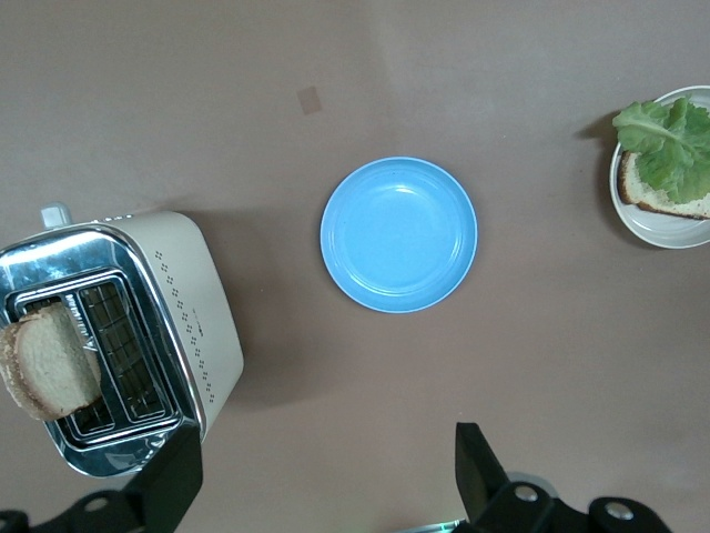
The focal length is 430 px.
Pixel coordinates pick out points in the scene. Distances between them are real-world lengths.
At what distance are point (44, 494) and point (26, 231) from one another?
0.393 metres

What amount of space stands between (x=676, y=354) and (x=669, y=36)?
42.4 centimetres

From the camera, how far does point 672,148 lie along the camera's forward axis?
0.526 meters

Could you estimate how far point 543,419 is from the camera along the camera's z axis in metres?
0.627

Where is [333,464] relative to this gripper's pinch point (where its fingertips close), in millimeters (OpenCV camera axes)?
(-27, 225, 471)

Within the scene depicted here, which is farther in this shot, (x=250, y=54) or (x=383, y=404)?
(x=383, y=404)

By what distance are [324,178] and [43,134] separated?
0.353 meters

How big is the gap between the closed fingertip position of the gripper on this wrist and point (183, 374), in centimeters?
29.4

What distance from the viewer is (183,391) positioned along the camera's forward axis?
1.356 ft

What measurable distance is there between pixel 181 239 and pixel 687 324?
683mm

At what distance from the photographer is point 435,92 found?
20.90 inches

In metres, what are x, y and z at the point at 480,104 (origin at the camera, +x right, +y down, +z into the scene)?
(0.153, -0.208, 0.535)

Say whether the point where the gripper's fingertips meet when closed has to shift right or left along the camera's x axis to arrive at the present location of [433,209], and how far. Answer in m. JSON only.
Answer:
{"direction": "right", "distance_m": 0.106}

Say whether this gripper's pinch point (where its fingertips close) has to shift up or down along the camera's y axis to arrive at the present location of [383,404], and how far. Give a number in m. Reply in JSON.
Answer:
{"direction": "down", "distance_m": 0.129}

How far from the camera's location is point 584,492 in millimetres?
654

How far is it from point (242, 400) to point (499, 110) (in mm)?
521

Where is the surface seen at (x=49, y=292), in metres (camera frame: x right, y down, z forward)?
(-0.280, 0.019, 0.386)

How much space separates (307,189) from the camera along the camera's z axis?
552 mm

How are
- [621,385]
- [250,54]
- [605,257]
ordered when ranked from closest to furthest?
[250,54] < [605,257] < [621,385]

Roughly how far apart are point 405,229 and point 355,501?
419 millimetres

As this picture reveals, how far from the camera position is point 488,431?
62.9 centimetres

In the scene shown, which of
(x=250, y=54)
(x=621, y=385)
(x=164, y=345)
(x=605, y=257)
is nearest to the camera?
(x=164, y=345)

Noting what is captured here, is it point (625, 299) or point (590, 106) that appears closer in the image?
point (590, 106)

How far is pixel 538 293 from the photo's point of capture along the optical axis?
1.927ft

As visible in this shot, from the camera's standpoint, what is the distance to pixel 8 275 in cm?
38.3

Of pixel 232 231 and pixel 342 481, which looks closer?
pixel 232 231

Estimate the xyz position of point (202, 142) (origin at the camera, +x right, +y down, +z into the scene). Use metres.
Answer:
(-0.196, -0.161, 0.537)
